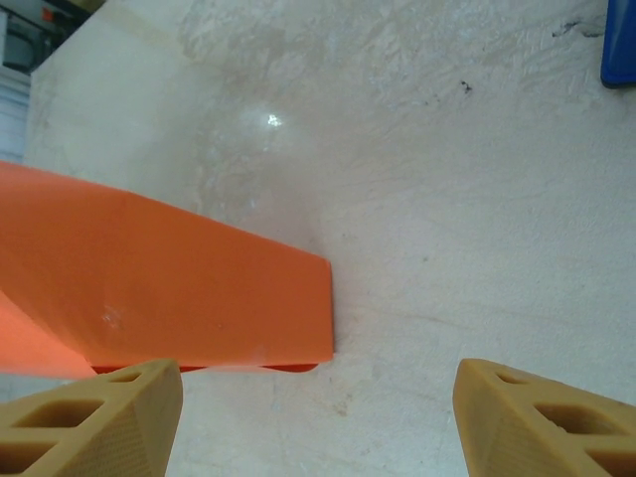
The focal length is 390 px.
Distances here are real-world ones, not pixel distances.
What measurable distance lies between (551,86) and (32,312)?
256 millimetres

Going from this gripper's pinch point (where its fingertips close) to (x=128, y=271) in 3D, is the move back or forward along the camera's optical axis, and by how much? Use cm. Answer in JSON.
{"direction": "forward", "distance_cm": 5.8}

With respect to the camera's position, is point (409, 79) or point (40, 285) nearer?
point (40, 285)

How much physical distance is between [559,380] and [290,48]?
0.989ft

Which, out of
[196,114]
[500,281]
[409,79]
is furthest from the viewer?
[196,114]

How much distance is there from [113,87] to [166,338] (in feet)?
1.557

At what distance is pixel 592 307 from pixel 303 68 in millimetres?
258

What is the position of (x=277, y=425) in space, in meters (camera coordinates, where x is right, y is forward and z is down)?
(-0.028, 0.283, 0.138)

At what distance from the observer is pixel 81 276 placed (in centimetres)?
13.9

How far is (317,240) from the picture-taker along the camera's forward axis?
11.21 inches

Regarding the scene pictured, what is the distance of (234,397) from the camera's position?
0.312 m

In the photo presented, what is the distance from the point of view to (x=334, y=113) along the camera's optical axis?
0.291 metres

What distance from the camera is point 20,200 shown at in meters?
0.134

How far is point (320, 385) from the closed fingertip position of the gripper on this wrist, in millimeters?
186

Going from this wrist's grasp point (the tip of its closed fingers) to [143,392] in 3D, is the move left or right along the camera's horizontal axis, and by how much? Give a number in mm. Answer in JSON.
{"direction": "left", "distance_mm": 35}

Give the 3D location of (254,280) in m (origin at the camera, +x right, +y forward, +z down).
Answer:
(-0.032, 0.208, 0.024)

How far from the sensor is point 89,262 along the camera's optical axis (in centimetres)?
14.1

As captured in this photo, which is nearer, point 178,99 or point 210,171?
point 210,171

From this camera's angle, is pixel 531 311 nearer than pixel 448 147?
Yes

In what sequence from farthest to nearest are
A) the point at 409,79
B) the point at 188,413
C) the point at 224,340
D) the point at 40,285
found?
the point at 188,413 → the point at 409,79 → the point at 224,340 → the point at 40,285

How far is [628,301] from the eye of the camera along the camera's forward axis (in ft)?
0.581

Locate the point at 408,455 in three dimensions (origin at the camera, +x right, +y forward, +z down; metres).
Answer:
(0.054, 0.225, 0.127)

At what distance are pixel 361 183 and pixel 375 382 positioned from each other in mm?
130

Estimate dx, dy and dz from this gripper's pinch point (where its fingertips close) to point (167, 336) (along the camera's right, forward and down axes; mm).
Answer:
(-61, 65, 7)

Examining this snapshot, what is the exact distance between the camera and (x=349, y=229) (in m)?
0.270

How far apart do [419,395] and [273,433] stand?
11.9cm

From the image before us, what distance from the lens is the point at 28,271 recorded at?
127 millimetres
